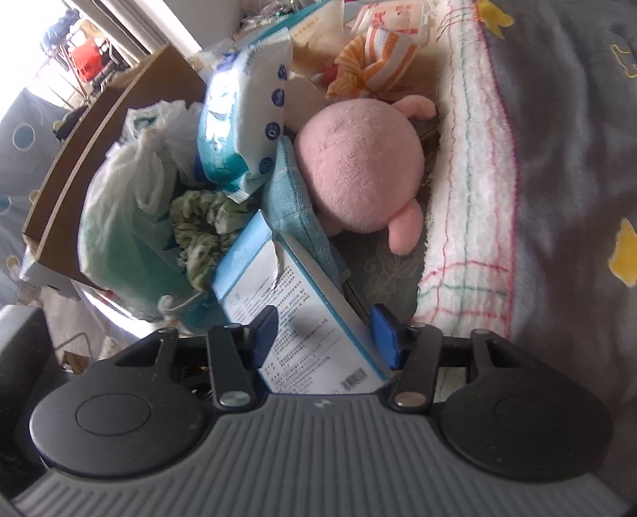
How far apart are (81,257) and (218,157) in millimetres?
198

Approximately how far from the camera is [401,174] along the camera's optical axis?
0.573ft

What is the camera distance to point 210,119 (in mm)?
224

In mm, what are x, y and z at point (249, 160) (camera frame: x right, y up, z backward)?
(-57, 67, -211)

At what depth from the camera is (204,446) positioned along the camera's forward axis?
0.04 m

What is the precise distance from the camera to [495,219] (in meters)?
0.14

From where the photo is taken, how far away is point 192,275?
0.790 ft

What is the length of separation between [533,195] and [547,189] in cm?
1.5

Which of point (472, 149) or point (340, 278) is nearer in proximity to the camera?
point (472, 149)

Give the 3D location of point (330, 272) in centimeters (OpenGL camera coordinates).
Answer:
(0.3, -1.5, -20.6)

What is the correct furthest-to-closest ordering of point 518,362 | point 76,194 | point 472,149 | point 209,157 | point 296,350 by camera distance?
1. point 76,194
2. point 209,157
3. point 296,350
4. point 472,149
5. point 518,362

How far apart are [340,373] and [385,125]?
0.16 metres

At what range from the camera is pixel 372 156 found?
171 mm

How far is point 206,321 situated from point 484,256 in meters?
0.23

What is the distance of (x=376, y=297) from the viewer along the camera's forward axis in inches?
8.11

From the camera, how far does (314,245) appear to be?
20.4 centimetres

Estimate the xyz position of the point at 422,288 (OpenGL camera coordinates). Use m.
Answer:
(0.052, -0.021, -0.156)

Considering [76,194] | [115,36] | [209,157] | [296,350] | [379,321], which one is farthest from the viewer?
[115,36]

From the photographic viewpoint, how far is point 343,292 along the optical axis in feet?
0.69

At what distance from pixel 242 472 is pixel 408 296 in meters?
0.17

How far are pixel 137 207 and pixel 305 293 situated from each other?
0.18 meters

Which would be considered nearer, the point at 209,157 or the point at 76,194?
the point at 209,157

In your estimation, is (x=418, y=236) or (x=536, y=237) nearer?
(x=536, y=237)
